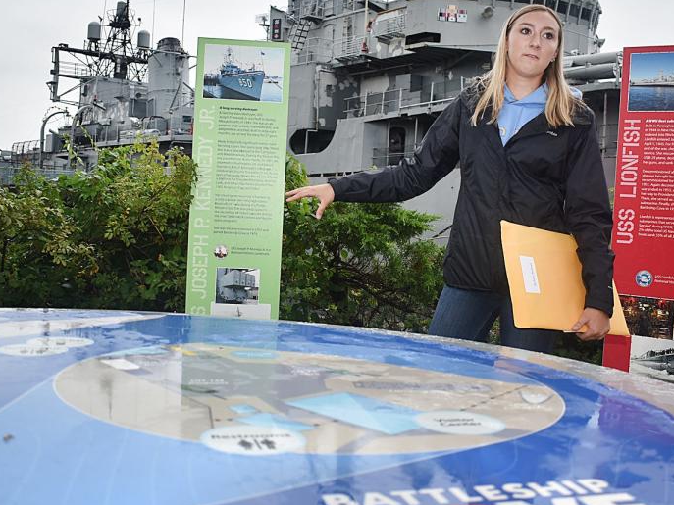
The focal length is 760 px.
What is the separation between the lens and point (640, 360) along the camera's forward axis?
13.9 feet

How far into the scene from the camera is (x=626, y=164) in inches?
167

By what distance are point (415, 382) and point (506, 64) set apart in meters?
1.37

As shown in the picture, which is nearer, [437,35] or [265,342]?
[265,342]

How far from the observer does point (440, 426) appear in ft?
3.73

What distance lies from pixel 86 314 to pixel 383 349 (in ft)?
3.19

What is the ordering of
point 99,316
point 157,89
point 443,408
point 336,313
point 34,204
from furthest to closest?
point 157,89
point 336,313
point 34,204
point 99,316
point 443,408

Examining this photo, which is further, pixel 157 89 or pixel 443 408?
pixel 157 89

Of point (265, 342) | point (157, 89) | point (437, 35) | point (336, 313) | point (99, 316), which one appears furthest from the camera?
point (157, 89)

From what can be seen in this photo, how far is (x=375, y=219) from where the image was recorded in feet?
16.8

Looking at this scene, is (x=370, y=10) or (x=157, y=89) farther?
(x=157, y=89)

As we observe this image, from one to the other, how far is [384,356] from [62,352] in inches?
28.6

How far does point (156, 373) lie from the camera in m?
1.46

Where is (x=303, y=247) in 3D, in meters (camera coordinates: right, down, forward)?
(-0.22, -0.03, 4.88)

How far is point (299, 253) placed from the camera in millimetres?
4898

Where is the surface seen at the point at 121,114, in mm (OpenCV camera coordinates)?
(-7920, -5076, 27624)

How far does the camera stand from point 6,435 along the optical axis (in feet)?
3.20

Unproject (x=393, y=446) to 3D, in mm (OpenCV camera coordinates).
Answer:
(76, 260, 1016)

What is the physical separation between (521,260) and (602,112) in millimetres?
13691

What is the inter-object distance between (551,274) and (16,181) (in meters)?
3.51

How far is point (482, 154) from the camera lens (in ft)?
7.85

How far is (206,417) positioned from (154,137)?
3866 millimetres

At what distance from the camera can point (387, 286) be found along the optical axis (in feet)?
17.2
